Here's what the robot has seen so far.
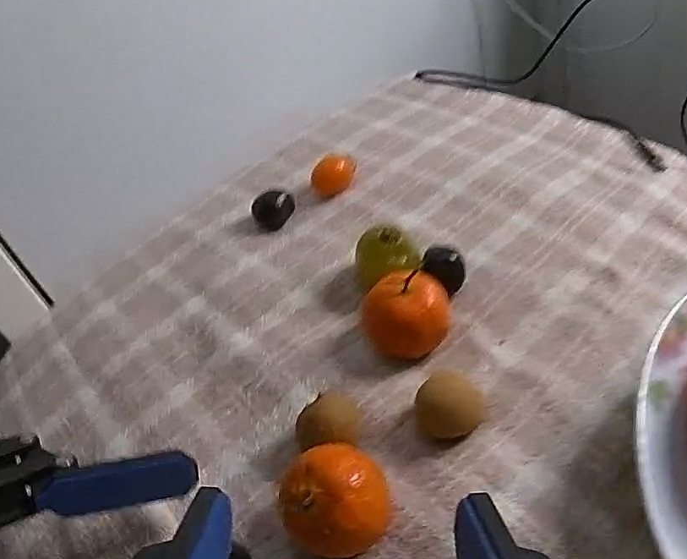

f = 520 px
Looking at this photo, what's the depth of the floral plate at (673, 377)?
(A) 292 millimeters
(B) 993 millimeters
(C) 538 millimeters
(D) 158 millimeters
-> (D) 158 millimeters
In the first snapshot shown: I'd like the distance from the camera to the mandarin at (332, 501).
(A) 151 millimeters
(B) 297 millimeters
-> (A) 151 millimeters
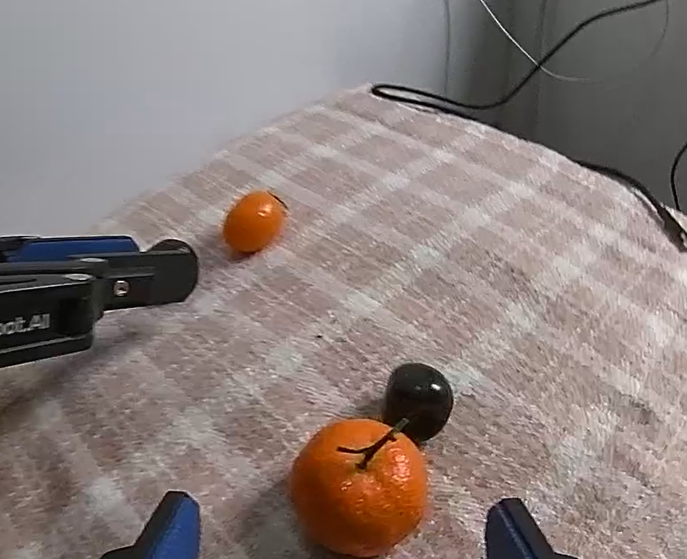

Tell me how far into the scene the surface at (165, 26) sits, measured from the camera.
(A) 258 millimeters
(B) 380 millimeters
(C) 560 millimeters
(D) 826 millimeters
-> (A) 258 millimeters
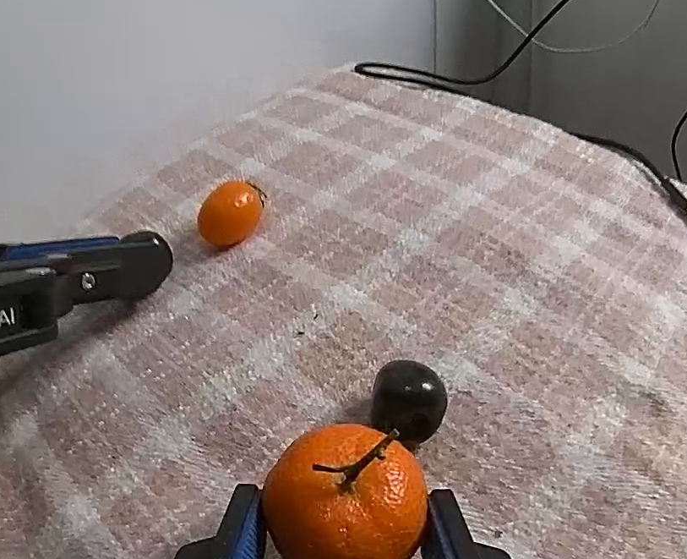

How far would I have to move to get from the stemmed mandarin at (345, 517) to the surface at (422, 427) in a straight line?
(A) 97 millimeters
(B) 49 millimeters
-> (B) 49 millimeters
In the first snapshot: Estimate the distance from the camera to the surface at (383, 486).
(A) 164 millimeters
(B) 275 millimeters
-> (A) 164 millimeters
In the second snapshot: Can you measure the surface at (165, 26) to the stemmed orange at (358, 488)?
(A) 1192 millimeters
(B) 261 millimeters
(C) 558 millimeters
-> (B) 261 millimeters
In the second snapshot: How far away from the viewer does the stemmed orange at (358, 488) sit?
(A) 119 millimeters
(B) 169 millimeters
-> (A) 119 millimeters
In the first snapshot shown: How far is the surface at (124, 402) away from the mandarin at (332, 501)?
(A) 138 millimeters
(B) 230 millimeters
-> (A) 138 millimeters
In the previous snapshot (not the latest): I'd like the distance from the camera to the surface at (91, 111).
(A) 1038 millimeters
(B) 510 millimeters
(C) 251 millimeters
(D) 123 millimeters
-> (C) 251 millimeters
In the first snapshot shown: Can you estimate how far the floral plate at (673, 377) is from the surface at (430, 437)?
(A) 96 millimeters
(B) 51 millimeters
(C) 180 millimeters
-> (A) 96 millimeters
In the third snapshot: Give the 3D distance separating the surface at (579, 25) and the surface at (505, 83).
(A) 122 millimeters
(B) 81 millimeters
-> (A) 122 millimeters
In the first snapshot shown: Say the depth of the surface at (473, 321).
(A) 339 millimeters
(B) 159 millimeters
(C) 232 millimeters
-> (C) 232 millimeters
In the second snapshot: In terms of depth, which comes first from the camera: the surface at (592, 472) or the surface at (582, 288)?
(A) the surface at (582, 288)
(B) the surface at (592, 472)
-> (B) the surface at (592, 472)
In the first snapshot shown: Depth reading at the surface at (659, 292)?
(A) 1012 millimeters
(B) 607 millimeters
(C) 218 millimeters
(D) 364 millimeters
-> (C) 218 millimeters
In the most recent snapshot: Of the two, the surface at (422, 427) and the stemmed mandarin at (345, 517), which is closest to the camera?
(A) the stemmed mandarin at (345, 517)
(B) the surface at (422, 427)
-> (A) the stemmed mandarin at (345, 517)
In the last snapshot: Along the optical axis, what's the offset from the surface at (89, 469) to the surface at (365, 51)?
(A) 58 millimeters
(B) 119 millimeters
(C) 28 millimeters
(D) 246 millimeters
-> (D) 246 millimeters
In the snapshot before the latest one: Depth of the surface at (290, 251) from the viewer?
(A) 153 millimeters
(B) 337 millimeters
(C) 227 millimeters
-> (C) 227 millimeters
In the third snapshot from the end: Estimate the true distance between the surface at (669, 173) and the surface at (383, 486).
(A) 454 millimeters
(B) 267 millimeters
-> (B) 267 millimeters
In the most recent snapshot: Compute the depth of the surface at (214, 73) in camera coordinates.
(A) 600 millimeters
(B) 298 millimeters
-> (B) 298 millimeters
